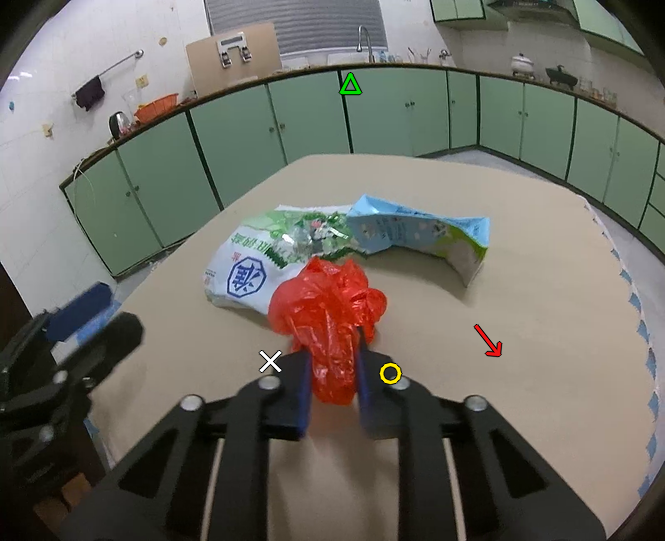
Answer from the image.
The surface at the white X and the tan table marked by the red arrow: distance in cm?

15.4cm

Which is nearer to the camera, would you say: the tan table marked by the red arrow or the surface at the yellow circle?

The surface at the yellow circle

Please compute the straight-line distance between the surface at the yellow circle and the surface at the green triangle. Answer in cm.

161.3cm

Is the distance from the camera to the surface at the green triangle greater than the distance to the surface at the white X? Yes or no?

Yes

